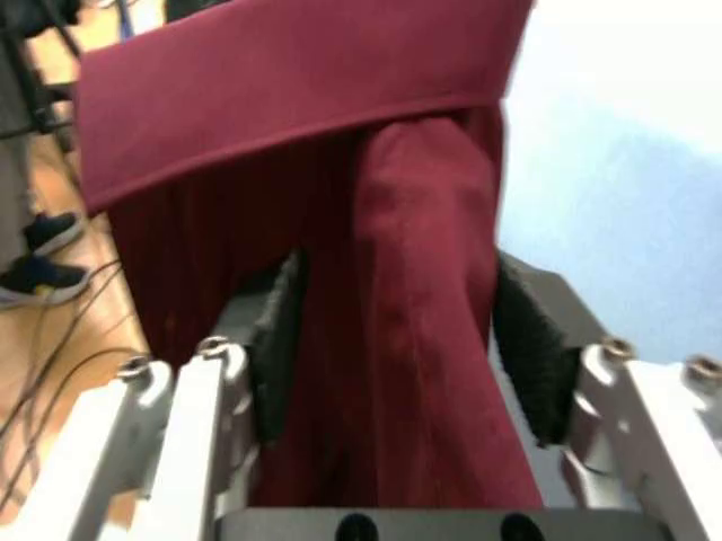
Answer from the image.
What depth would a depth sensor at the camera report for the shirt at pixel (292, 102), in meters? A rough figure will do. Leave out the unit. 0.11
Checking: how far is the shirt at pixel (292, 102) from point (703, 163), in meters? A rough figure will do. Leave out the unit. 0.59
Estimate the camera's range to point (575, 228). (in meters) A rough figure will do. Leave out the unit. 0.64
